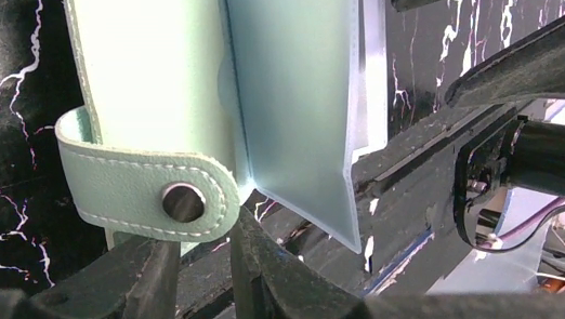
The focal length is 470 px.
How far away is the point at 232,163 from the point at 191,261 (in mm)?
53

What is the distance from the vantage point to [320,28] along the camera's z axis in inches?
4.85

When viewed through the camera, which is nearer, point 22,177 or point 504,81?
point 22,177

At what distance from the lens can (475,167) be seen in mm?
412

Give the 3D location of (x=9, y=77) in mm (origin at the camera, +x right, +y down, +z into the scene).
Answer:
(-74, -22, 117)

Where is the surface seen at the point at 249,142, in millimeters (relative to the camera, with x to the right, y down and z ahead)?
(-12, -6, 164)

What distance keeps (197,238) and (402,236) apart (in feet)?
0.885

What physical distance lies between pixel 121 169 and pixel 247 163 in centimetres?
7.4

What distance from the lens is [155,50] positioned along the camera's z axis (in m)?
0.125

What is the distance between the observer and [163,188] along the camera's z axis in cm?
9.8

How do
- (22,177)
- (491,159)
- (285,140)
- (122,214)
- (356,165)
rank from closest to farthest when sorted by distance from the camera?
(122,214), (22,177), (285,140), (356,165), (491,159)

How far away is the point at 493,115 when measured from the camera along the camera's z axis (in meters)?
0.442

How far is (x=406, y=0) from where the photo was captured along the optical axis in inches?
6.96

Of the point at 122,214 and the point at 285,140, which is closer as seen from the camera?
the point at 122,214

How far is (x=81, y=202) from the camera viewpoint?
0.106 meters

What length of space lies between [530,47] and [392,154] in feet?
0.549

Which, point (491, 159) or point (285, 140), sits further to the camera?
point (491, 159)

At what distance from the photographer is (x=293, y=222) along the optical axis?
0.803 ft

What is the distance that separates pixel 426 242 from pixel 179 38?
29.9cm

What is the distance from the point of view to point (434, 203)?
0.383 m

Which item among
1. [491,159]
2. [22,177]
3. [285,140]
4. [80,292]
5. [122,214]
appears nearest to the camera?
[80,292]

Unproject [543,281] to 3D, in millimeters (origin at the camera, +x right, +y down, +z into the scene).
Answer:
(378, 179, 746)

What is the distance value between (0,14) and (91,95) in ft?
0.119
